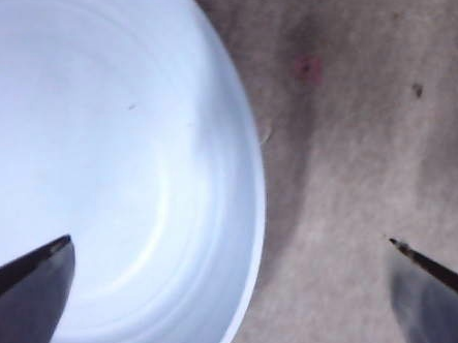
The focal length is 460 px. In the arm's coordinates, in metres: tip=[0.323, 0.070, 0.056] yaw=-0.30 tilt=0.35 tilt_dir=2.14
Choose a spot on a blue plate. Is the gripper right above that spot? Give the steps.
Blue plate: pixel (52, 150)
Where the gripper would land: (253, 227)
Error right in the picture ≈ -0.092 m
Error up in the picture ≈ 0.019 m
Picture right, in the arm's axes = (cos(yaw), sin(yaw)) = (cos(-0.30), sin(-0.30)) = (0.955, -0.296)
Picture up, in the arm's axes = (-sin(yaw), cos(yaw)) = (0.296, 0.955)
Move = error right × picture right + error up × picture up = -0.092 × (0.955, -0.296) + 0.019 × (0.296, 0.955) = (-0.082, 0.045) m
Target = tip + move = (0.323, 0.070) + (-0.082, 0.045) = (0.241, 0.115) m
Distance to move = √((-0.082)² + 0.045²) = 0.094 m
Lined up (within 0.02 m)? 0.094 ≥ 0.02, so no
